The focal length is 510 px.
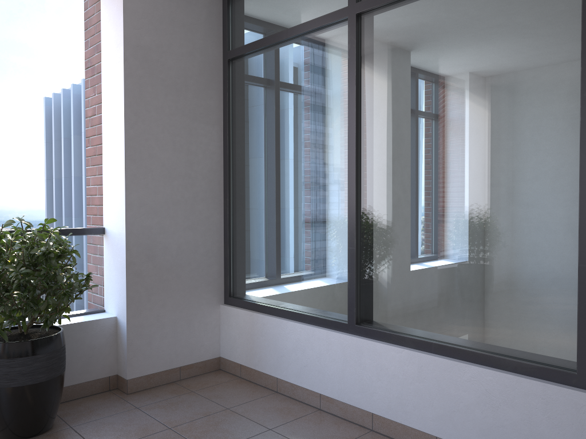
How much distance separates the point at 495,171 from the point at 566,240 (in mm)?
435

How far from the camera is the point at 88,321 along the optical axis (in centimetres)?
333

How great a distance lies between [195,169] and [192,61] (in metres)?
0.78

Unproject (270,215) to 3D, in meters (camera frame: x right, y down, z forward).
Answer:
(-0.16, -0.03, 3.52)

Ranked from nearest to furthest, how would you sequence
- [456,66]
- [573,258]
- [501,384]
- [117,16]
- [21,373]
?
[573,258]
[501,384]
[456,66]
[21,373]
[117,16]

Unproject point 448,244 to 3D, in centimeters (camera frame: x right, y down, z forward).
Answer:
(77, 13, 253)

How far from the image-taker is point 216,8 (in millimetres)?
3796

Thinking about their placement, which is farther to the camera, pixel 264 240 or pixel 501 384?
pixel 264 240

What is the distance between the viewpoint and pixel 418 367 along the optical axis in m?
2.60

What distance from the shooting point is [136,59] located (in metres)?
3.37

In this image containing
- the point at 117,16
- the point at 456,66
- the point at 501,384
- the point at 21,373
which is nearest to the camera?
the point at 501,384

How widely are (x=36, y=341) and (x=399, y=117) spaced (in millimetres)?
2272

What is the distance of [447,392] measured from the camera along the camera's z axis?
2.48 meters

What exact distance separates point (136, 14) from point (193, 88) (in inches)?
23.8

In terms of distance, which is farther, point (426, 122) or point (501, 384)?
point (426, 122)

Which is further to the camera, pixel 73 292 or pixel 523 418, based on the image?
pixel 73 292

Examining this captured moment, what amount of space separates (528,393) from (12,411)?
8.32 ft

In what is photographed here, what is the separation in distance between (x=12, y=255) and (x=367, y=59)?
217cm

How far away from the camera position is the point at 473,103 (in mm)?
2421

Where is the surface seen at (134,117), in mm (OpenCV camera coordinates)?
(-1050, -678, 3368)

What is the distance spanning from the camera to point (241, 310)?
368cm

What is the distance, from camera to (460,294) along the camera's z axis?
2.49 metres

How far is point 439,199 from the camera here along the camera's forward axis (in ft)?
8.40
